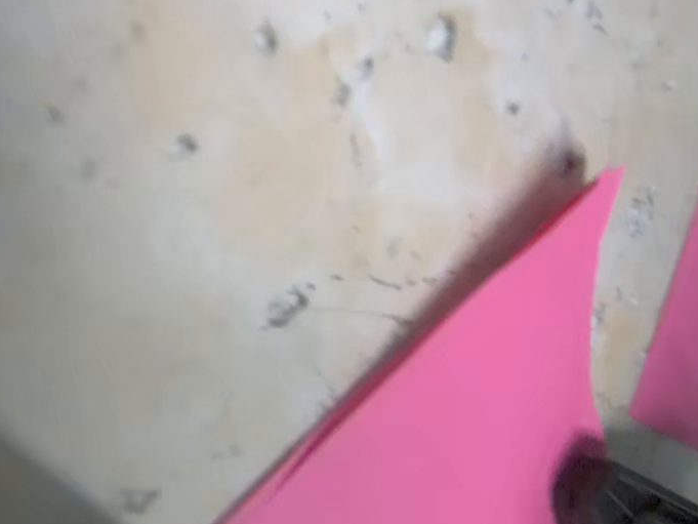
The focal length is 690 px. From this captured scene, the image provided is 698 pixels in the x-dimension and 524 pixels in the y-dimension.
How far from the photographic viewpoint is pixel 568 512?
0.653 ft

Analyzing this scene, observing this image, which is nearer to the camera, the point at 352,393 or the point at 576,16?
the point at 352,393

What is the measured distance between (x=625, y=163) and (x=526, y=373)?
52 mm

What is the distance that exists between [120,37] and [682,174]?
17.0 cm

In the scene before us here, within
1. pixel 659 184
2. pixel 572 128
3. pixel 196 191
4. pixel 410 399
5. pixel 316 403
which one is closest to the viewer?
pixel 196 191

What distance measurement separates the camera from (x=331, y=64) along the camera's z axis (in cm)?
10.0

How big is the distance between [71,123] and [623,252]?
0.493 feet

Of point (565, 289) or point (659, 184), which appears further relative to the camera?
point (659, 184)

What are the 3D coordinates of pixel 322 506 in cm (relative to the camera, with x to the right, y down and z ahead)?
(-0.6, 3.9, 12.0)

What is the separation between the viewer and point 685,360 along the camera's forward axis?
24.0cm

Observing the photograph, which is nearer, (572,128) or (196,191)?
(196,191)

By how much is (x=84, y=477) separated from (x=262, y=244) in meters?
0.04

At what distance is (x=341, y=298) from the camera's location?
0.11 meters

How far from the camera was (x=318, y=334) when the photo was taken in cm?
10.9

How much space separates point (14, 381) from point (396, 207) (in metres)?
0.07

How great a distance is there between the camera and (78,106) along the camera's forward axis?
71 millimetres

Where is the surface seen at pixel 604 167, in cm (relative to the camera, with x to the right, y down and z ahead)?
(5.2, -1.9, 17.2)

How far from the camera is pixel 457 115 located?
0.12m

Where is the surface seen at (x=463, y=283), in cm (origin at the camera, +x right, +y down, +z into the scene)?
(1.9, 0.4, 13.8)

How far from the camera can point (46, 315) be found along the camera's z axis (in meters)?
0.07

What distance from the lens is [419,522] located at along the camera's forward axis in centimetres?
14.5

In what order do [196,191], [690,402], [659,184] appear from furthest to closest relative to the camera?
[690,402] > [659,184] > [196,191]
